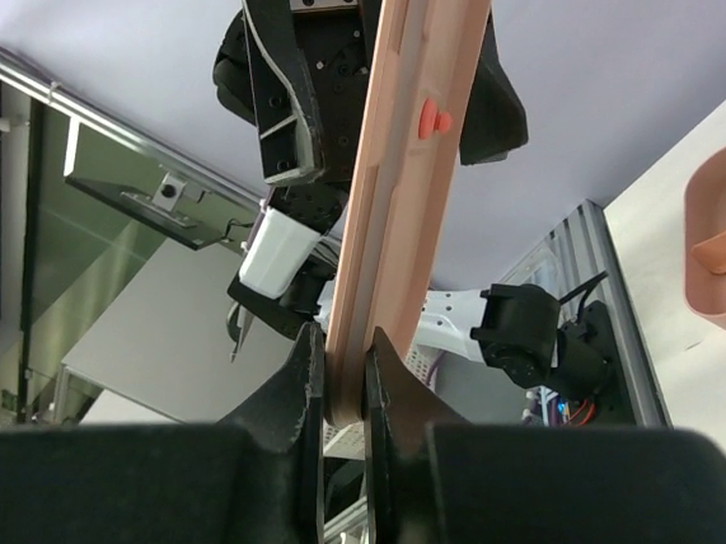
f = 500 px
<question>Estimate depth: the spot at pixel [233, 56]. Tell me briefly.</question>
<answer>The spot at pixel [233, 56] is at a depth of 303 millimetres.</answer>
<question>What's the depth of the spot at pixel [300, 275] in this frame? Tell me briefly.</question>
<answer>The spot at pixel [300, 275] is at a depth of 594 millimetres.</answer>
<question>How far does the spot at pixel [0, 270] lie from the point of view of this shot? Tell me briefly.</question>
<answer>From the viewpoint of this photo, the spot at pixel [0, 270] is 3406 millimetres away.</answer>
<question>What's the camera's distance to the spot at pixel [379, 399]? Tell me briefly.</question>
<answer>The spot at pixel [379, 399] is at a depth of 88 millimetres.</answer>
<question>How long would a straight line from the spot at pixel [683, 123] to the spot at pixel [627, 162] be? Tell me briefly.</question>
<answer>From the spot at pixel [683, 123] to the spot at pixel [627, 162] it is 79 millimetres.</answer>
